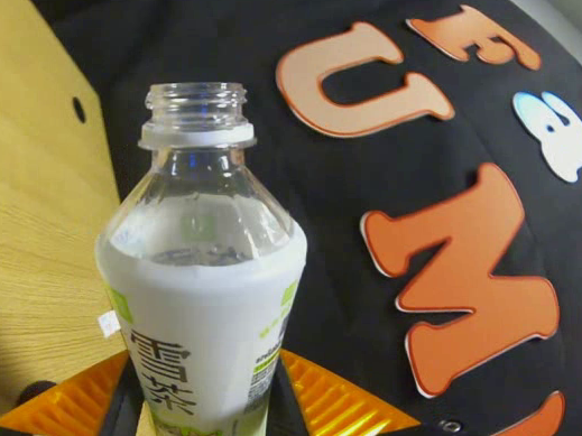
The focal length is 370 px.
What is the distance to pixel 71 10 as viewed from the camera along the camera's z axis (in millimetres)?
563

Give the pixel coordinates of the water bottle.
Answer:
(201,278)

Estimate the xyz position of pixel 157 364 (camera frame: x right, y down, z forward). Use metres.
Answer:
(-0.034, 0.047, 0.087)

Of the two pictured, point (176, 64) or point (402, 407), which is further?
point (176, 64)

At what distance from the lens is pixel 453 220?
499 mm

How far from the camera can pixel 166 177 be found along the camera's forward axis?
0.276ft

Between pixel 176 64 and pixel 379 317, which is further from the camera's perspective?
pixel 176 64

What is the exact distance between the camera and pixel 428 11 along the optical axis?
2.290 ft

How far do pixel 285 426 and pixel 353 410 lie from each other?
0.022 meters

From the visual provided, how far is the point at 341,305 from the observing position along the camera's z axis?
0.477 metres

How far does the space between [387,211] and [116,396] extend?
465 mm

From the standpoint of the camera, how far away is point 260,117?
0.572 metres

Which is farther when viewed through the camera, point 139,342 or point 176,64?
point 176,64

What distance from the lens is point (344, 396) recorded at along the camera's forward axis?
4.20 inches

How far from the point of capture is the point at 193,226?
80mm

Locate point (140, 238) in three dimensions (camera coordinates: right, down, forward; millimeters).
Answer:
(-34, 6, 77)

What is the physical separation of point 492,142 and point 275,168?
396mm

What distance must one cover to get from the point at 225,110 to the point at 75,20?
0.819 meters
